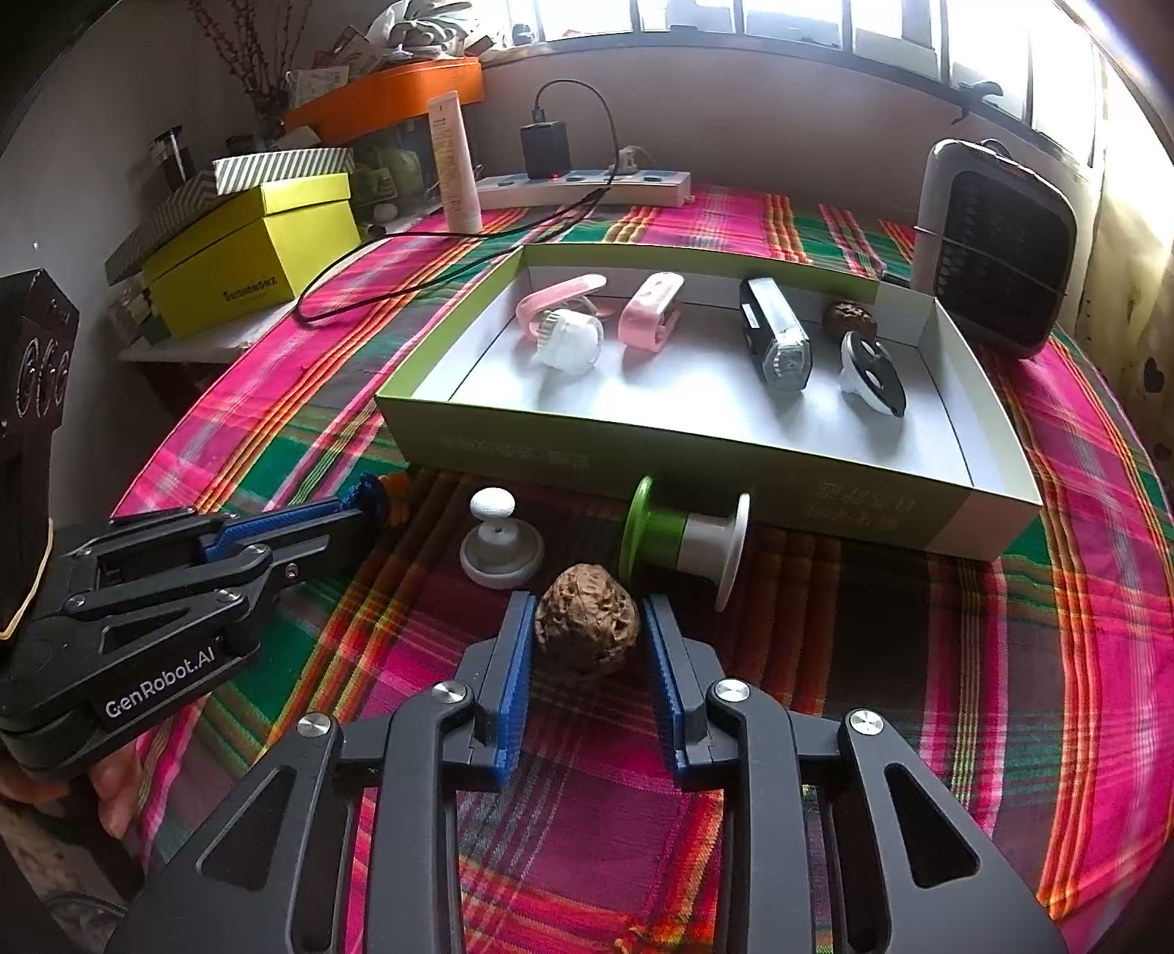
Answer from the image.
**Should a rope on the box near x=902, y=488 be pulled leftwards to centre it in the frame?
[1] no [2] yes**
2

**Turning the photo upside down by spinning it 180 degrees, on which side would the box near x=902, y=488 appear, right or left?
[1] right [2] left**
2

